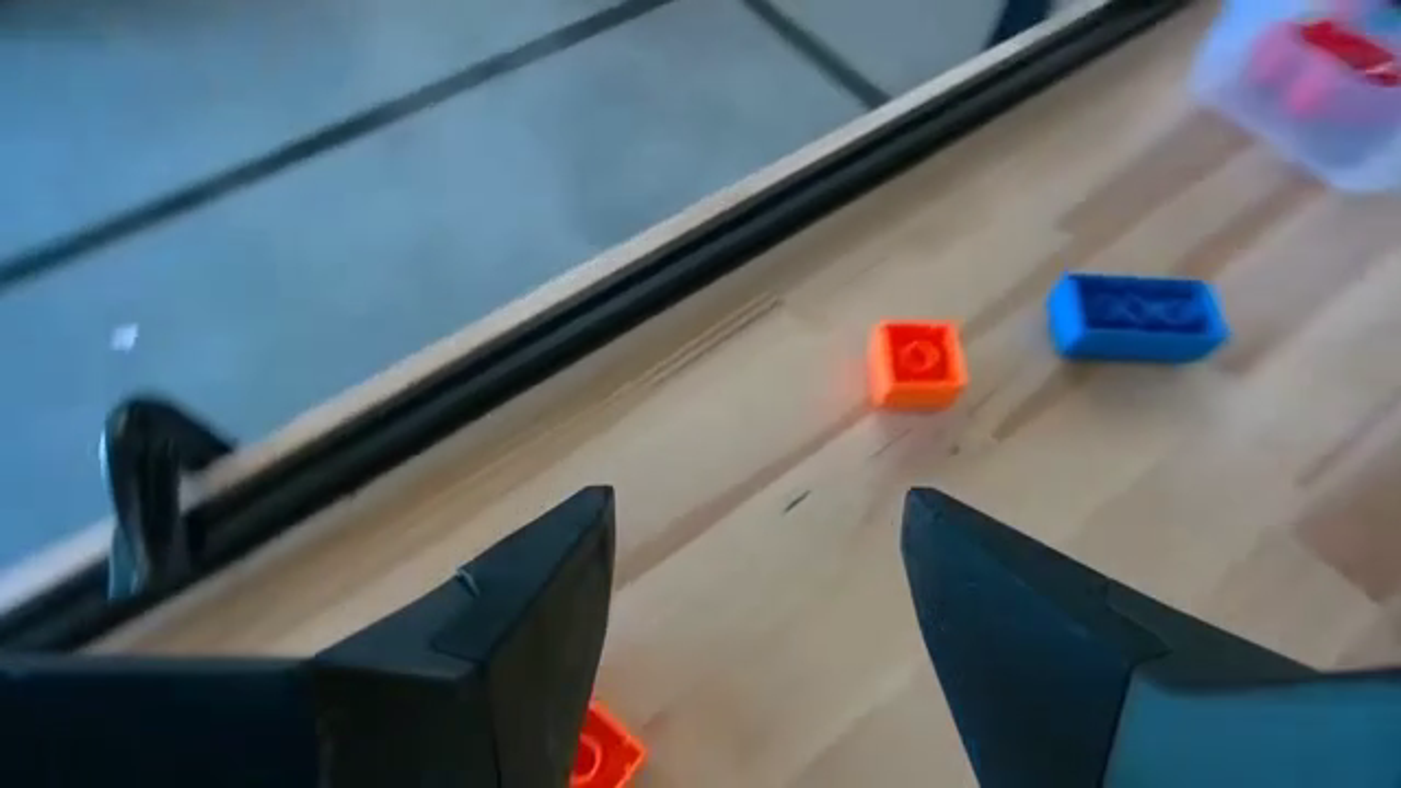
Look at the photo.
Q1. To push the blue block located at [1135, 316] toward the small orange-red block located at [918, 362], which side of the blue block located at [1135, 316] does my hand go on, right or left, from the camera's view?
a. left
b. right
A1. b.

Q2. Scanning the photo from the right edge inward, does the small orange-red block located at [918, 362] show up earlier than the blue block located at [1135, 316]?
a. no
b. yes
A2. a.

